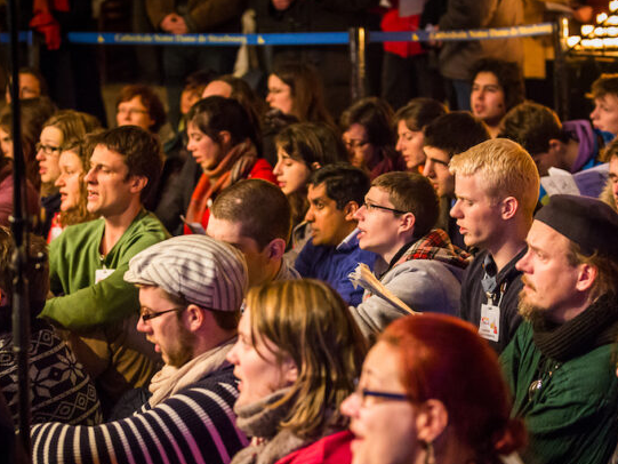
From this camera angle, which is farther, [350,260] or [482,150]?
[350,260]

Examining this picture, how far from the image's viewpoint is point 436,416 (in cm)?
202

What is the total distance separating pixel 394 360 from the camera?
208 cm

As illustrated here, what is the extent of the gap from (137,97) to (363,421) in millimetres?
5923

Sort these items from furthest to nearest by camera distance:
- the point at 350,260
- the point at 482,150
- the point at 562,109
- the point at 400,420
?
the point at 562,109, the point at 350,260, the point at 482,150, the point at 400,420

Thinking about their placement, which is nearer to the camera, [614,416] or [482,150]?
[614,416]

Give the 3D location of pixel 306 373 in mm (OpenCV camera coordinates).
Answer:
(-5, 339, 2537)

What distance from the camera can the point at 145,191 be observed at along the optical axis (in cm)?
499

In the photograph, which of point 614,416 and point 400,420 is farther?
point 614,416

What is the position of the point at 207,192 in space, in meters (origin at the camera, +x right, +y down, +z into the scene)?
(-0.60, -0.23, 6.21)

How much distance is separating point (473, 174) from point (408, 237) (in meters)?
0.48

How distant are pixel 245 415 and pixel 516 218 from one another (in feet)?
5.79

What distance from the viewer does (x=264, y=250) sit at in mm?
4198

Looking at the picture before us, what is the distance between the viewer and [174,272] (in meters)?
3.24

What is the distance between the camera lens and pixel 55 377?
347cm

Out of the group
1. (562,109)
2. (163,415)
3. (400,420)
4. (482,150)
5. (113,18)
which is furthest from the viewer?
(113,18)

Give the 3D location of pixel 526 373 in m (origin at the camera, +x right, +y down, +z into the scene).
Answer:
(0.71, 0.46, 3.44)

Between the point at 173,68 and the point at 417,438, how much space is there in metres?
7.54

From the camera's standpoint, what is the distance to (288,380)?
2.58 m

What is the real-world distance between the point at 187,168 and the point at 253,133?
0.58m

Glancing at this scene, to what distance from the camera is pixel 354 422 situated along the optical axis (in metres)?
2.12

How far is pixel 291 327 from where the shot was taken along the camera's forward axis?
8.39 ft

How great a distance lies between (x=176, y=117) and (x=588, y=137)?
4155mm
